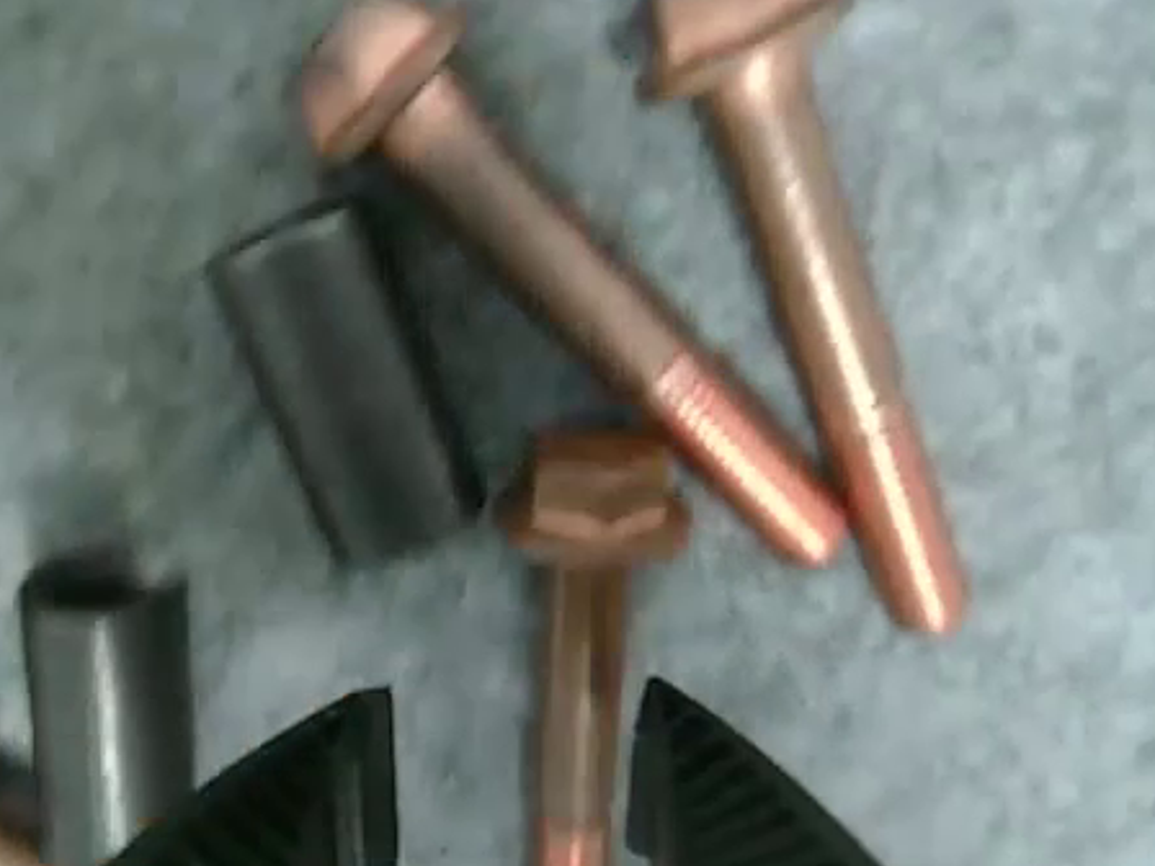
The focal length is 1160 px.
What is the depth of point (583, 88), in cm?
11.9
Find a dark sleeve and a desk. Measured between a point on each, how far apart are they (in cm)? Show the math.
Dark sleeve: pixel (351, 375), depth: about 11.5 cm
Desk: pixel (1086, 220), depth: about 12.2 cm
Offset across the image: about 7.8 cm
Depth offset = 12.2 - 11.5 = 0.7 cm
Distance = sqrt(offset across the image^2 + depth offset^2) = sqrt(7.8^2 + 0.7^2) = 7.8 cm
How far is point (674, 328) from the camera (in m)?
0.120
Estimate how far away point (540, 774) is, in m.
0.140
